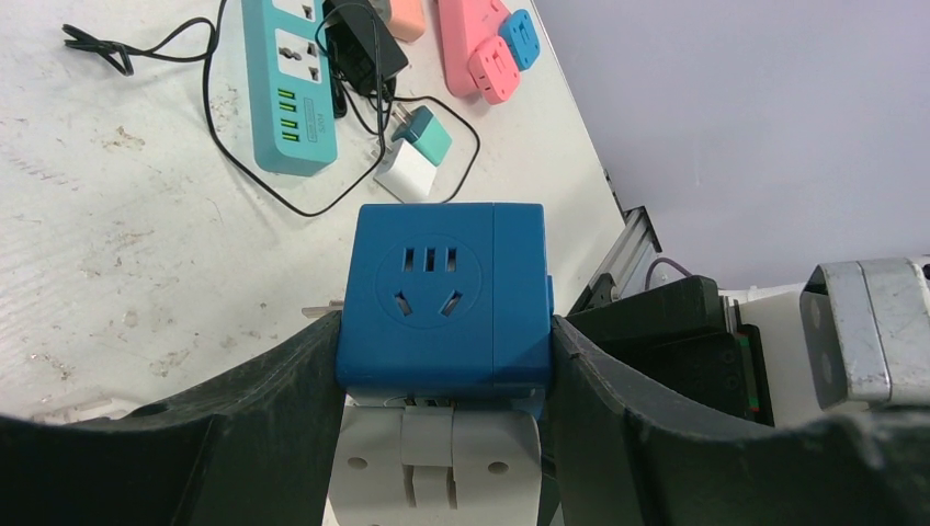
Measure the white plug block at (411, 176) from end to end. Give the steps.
Real size ≈ 4.7 cm
Opposite edges: (385, 156), (429, 191)
Size in pixels = √((429 − 385)² + (191 − 156)²) = 56 px
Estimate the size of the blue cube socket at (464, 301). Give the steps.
Real size ≈ 5.8 cm
Opposite edges: (346, 301), (552, 301)
Size in pixels = 552 − 346 = 206 px
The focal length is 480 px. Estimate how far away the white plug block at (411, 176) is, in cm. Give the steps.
Depth = focal length × real size ÷ size in pixels = 480 × 4.7 ÷ 56 = 40.3 cm
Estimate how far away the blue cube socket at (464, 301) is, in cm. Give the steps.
Depth = focal length × real size ÷ size in pixels = 480 × 5.8 ÷ 206 = 13.5 cm
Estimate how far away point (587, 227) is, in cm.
68.2
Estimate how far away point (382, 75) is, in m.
0.39
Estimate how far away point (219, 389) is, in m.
0.09
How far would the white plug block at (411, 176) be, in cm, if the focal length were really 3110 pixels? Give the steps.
Depth = focal length × real size ÷ size in pixels = 3110 × 4.7 ÷ 56 = 261.0 cm
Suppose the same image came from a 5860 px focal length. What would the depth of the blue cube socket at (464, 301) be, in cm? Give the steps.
Depth = focal length × real size ÷ size in pixels = 5860 × 5.8 ÷ 206 = 165.0 cm
